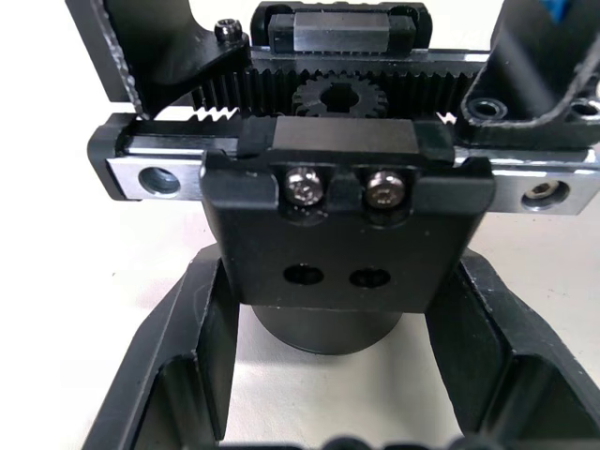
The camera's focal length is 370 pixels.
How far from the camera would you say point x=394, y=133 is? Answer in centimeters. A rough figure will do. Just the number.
6

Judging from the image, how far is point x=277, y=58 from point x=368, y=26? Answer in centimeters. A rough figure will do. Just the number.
2

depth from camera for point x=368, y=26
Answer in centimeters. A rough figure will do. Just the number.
7

